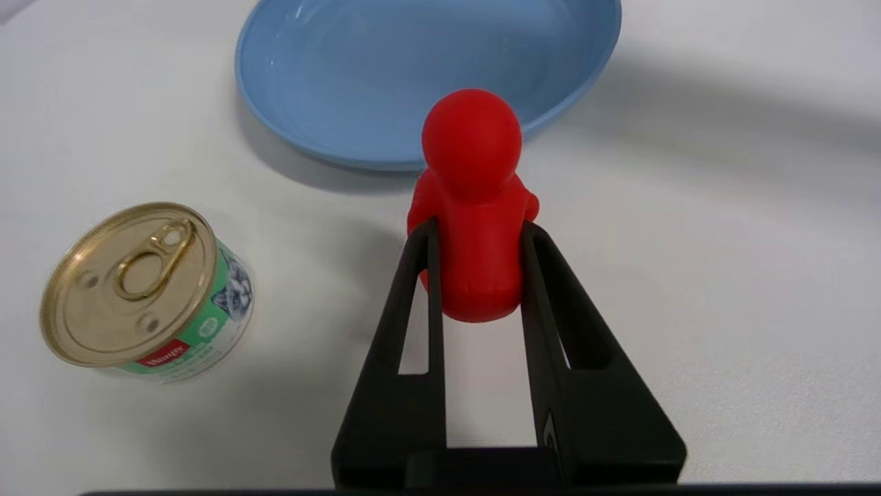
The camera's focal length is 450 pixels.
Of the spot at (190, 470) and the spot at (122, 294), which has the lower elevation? spot at (190, 470)
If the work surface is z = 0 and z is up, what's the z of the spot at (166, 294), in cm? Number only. 3.4
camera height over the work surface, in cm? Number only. 16.6
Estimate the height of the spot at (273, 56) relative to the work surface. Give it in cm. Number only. 1.7
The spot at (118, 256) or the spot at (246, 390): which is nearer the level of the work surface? spot at (246, 390)
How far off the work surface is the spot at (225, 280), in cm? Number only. 2.5
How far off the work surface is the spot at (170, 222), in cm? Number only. 3.6
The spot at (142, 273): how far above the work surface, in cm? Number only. 3.4
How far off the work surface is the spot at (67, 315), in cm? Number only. 3.5
